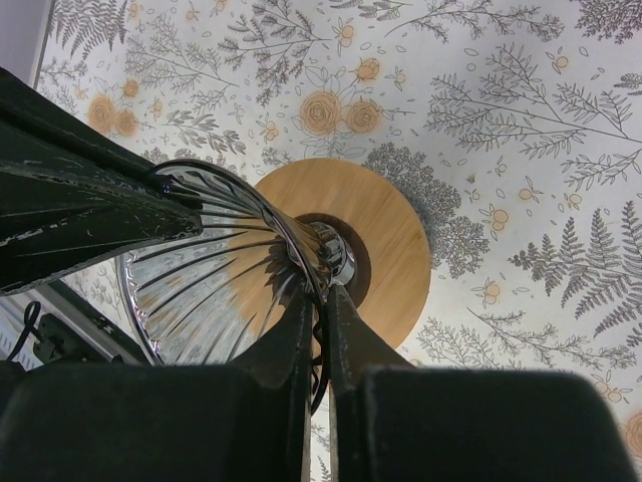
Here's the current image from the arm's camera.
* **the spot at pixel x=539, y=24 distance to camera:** 11.2 inches.
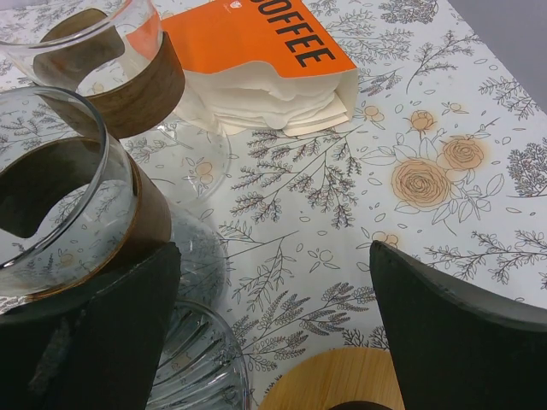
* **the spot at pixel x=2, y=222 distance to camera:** 5.5 inches.
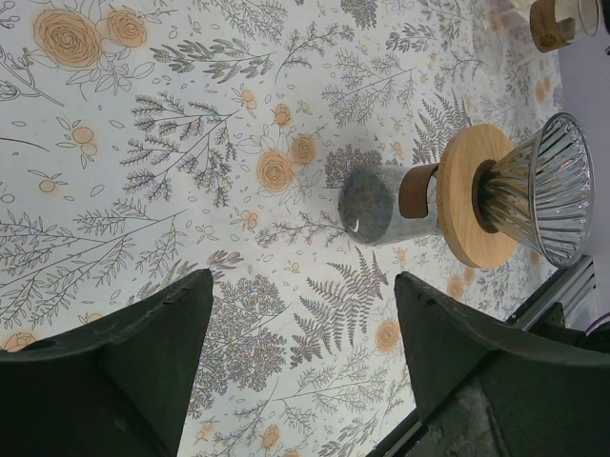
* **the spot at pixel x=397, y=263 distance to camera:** 17.8 inches.
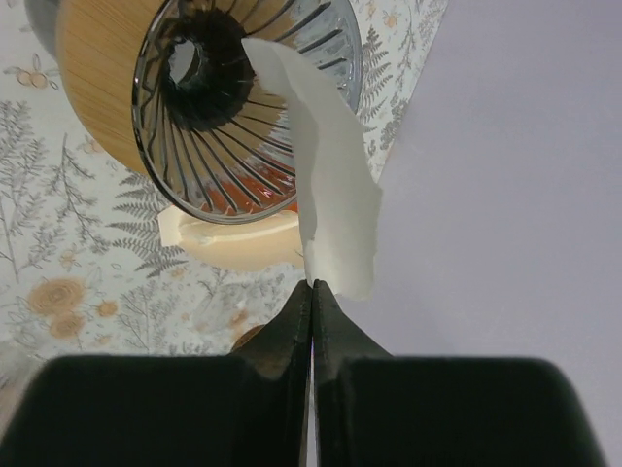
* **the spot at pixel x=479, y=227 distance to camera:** 21.2 inches.
